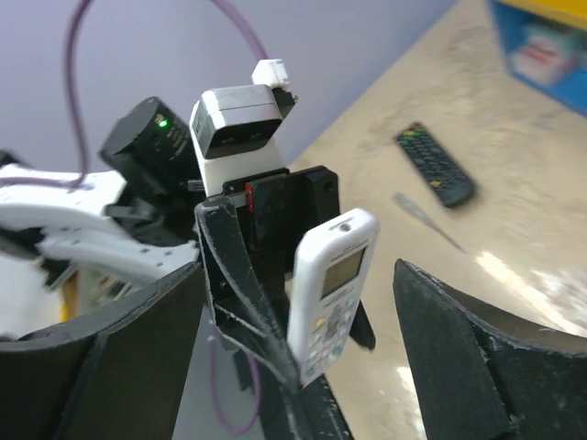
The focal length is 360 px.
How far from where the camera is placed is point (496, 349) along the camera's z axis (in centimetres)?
7.0

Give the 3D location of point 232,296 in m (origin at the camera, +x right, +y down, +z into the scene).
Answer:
(-0.043, 0.045, 0.230)

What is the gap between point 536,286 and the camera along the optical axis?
36.7 centimetres

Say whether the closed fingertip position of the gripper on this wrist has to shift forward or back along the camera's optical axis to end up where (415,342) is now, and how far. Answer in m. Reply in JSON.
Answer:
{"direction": "back", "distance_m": 0.030}

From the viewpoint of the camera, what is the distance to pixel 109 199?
35.4cm

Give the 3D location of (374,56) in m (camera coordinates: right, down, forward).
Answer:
(0.147, -0.336, 0.713)

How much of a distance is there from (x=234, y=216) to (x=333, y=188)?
2.81 inches

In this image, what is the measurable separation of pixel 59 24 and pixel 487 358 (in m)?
0.693

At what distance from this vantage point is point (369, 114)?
68.1 centimetres

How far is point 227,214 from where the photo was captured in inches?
8.32

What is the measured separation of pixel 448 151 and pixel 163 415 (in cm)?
51.4

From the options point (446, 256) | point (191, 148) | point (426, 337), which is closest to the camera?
point (426, 337)

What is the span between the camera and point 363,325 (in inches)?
9.78

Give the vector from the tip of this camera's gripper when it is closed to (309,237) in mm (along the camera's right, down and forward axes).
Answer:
(5, -12, 13)

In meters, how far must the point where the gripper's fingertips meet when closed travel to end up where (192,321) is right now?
0.046

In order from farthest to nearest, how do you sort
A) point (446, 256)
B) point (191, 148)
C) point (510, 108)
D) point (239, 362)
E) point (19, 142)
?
point (19, 142), point (239, 362), point (510, 108), point (446, 256), point (191, 148)

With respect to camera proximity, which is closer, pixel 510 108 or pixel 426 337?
pixel 426 337

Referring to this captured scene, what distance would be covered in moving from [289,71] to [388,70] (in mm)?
199

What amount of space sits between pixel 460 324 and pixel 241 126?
0.152m

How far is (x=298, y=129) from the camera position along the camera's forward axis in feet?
2.460

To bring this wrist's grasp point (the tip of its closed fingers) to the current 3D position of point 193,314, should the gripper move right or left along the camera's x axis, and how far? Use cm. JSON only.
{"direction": "left", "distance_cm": 3.9}

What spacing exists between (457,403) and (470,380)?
0.038ft

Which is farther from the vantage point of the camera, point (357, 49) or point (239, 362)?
point (357, 49)

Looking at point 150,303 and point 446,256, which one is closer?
point 150,303

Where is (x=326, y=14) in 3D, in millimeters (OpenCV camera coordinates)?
(46, -379, 642)

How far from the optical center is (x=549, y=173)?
1.364ft

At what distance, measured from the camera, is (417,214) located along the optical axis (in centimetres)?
50.0
